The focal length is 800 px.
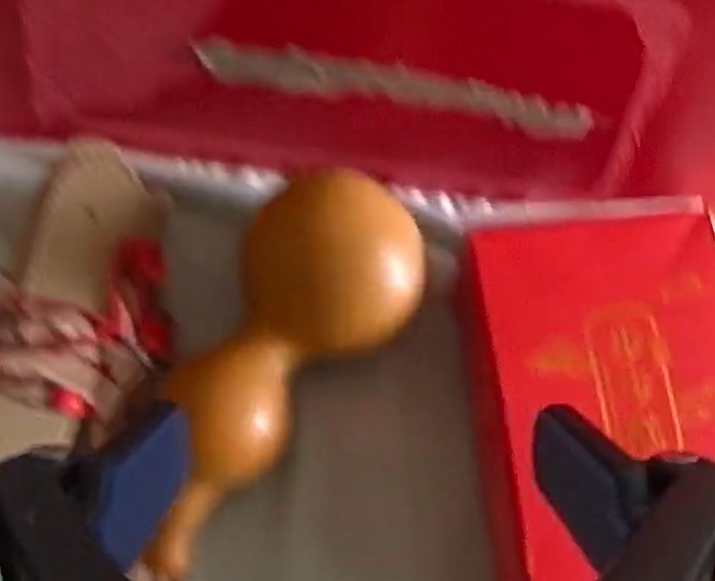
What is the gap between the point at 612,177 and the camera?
0.874 ft

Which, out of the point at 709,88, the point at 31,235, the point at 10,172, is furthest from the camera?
the point at 10,172

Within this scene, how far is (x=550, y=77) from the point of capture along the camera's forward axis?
22.5cm

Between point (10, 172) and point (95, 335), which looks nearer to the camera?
point (95, 335)

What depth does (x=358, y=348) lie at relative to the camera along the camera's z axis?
0.235 m

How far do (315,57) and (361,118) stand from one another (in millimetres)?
31

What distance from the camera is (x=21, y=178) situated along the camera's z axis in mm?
281

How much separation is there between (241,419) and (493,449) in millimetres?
73

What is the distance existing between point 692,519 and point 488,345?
0.462ft

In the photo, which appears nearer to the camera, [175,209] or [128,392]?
[128,392]

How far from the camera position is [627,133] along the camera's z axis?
9.58 inches

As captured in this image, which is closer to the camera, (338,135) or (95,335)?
(95,335)

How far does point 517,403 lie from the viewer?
0.705ft

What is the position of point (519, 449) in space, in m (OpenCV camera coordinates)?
(0.044, 0.043, 0.210)

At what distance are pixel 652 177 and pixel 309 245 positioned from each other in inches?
4.93

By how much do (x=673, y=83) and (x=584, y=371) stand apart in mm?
89

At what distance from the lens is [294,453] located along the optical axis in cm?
24.8

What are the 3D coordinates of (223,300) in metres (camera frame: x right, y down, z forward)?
(-0.045, 0.003, 0.266)

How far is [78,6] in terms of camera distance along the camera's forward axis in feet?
0.717

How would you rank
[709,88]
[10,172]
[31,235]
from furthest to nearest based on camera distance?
[10,172]
[31,235]
[709,88]

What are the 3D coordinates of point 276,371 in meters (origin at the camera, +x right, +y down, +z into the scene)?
(-0.023, 0.023, 0.229)

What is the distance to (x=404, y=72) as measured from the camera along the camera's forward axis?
231 millimetres

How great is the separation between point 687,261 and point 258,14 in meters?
0.147
